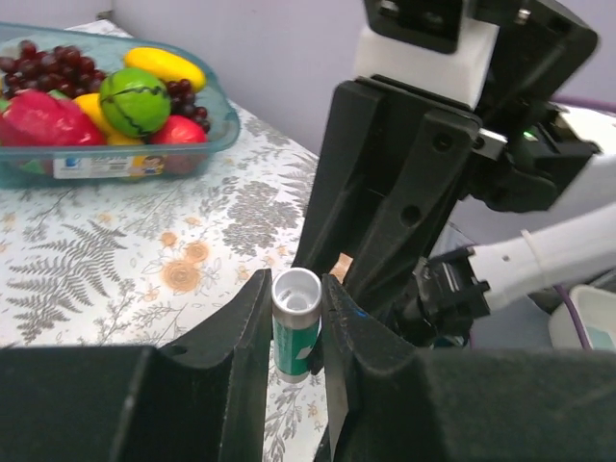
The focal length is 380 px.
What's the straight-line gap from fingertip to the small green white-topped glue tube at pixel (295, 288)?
About 8 mm.
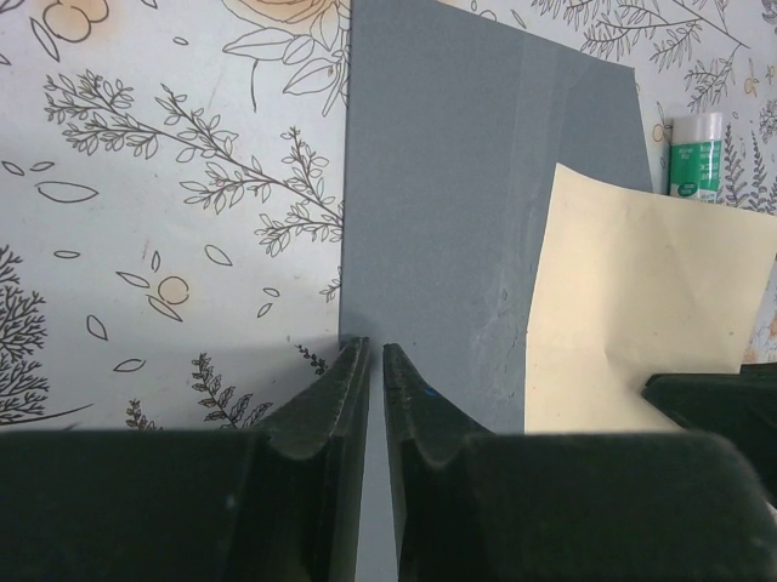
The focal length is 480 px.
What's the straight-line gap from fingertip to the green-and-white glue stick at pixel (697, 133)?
About 182 mm.
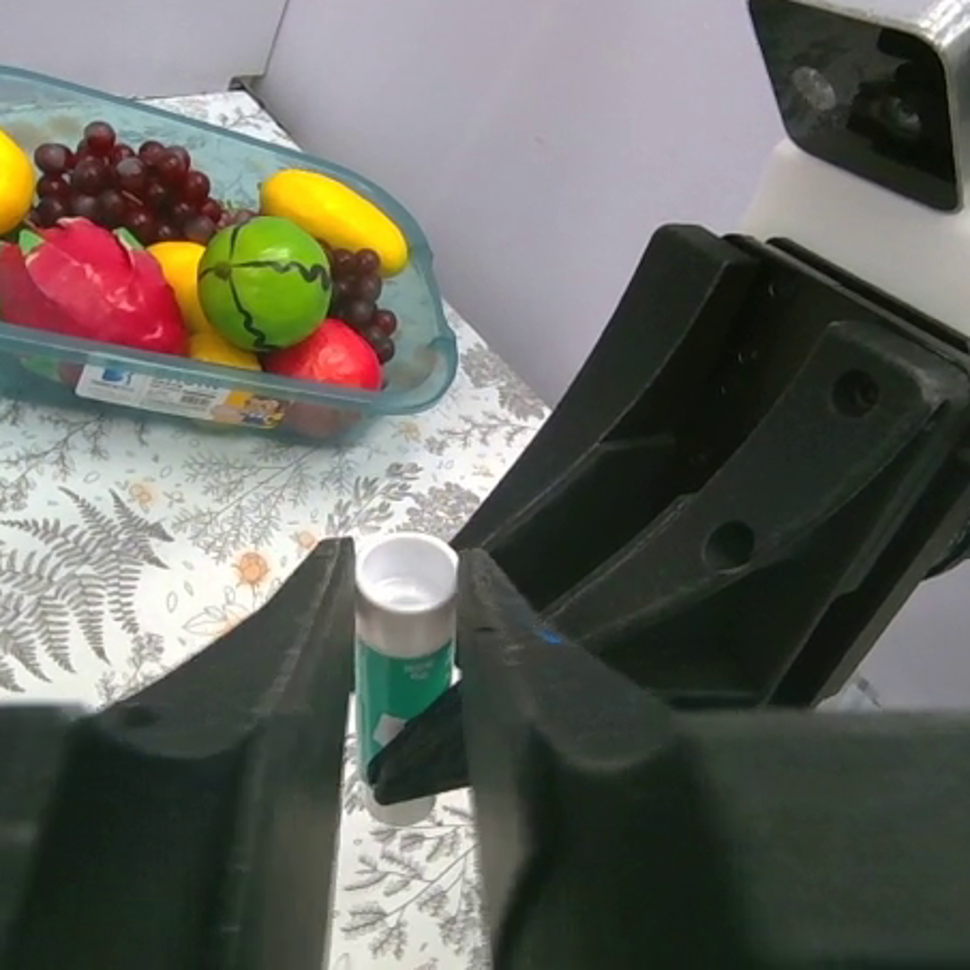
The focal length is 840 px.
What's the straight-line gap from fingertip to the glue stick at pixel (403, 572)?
About 3 mm.
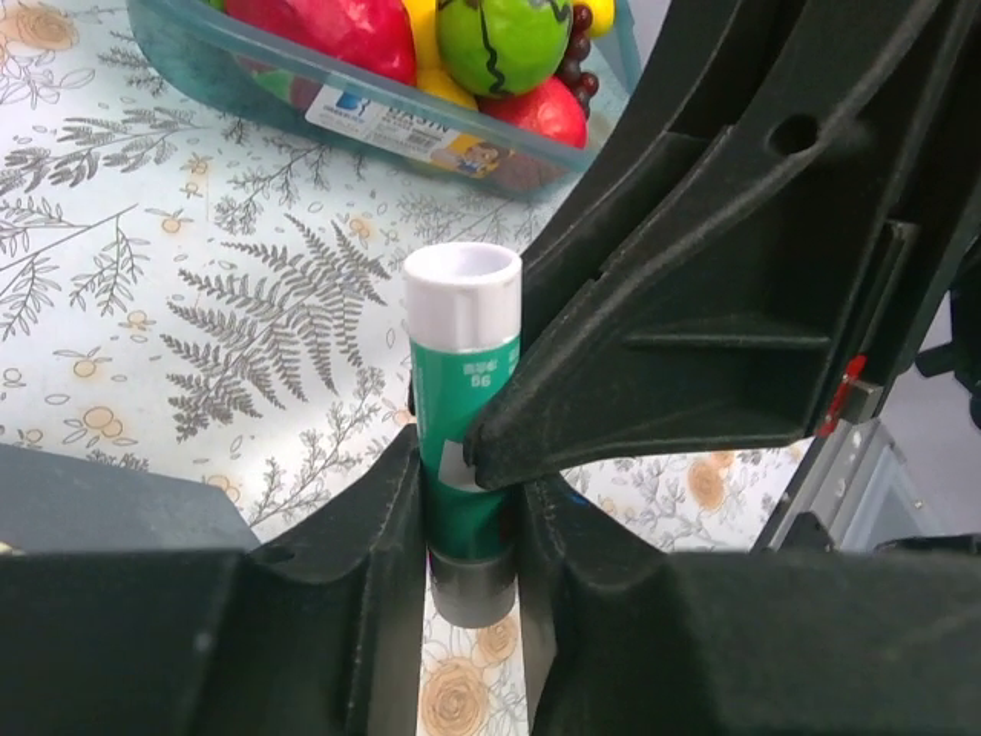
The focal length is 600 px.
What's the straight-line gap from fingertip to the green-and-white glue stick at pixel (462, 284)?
About 66 mm.
